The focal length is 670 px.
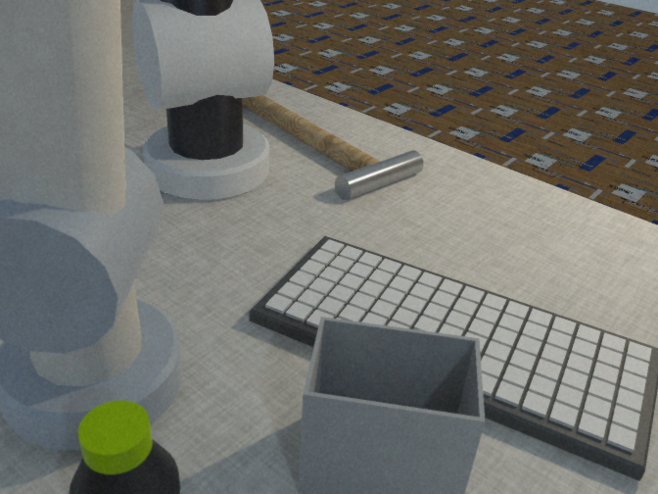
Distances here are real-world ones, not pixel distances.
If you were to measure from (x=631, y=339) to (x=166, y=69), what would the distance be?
0.462 metres

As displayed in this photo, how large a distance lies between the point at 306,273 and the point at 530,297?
199mm

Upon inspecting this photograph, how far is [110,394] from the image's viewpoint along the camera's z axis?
0.425 metres

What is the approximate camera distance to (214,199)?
0.695 meters

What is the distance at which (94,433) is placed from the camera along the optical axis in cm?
28.3

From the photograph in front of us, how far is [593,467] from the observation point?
1.459 ft

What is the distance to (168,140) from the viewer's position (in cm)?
71.6

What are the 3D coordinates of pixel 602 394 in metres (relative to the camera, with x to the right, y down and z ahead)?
(0.194, 0.105, 0.476)

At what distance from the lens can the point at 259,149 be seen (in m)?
0.724

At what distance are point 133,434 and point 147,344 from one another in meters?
0.186

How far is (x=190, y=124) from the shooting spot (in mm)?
676

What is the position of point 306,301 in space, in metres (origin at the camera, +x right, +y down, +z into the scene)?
(-0.018, 0.044, 0.542)

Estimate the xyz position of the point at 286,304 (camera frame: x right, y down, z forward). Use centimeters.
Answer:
(-3.5, 4.6, 53.8)

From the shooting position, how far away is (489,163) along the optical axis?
0.805m

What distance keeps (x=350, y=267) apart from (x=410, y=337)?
180 mm

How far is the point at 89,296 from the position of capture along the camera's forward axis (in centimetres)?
36.5

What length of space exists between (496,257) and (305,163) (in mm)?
258

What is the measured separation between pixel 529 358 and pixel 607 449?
8.6 centimetres
